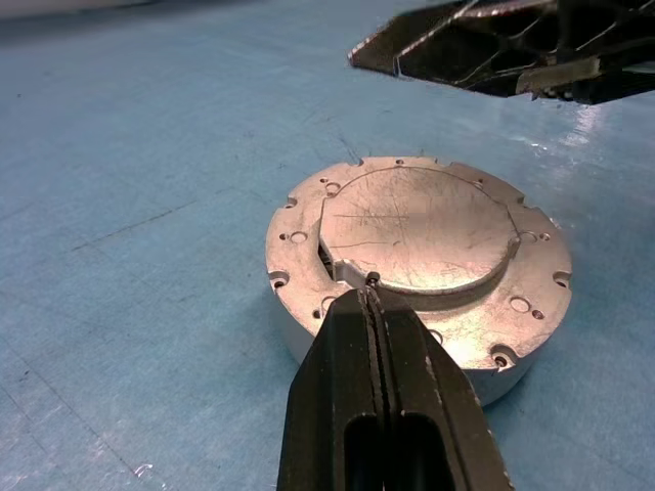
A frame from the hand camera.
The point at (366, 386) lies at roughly 2.5 inches from the camera.
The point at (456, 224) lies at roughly 5.0 inches from the camera.
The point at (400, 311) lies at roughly 3.5 inches from the camera.
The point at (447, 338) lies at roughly 4.1 inches from the camera.
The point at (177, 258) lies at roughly 6.9 inches from the camera.
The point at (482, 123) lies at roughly 11.2 inches from the camera.
